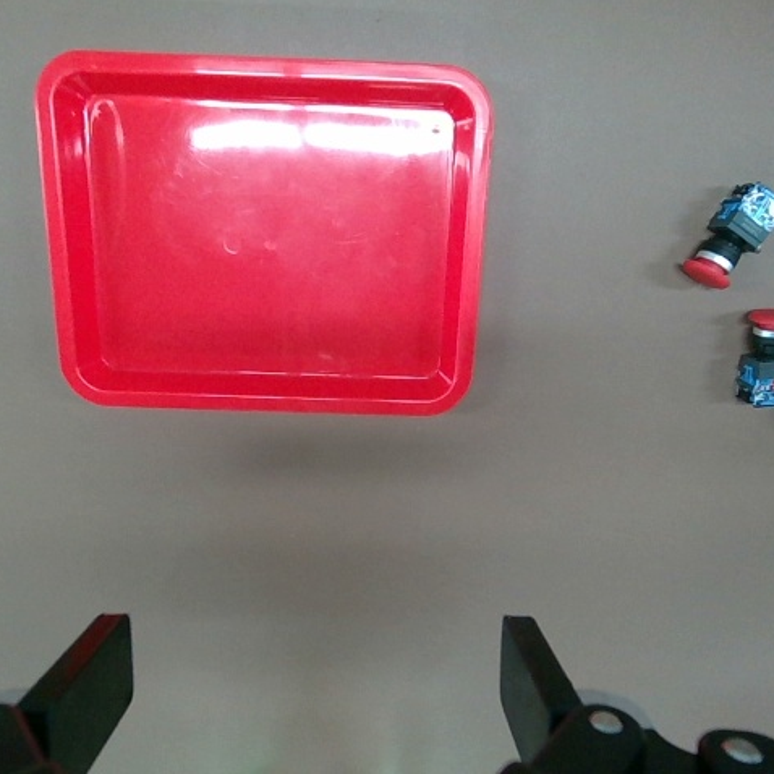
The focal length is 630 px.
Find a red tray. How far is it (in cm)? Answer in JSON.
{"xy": [264, 222], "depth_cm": 50.3}
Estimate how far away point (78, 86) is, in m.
0.46
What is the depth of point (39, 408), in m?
0.55
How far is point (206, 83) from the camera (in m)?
0.46
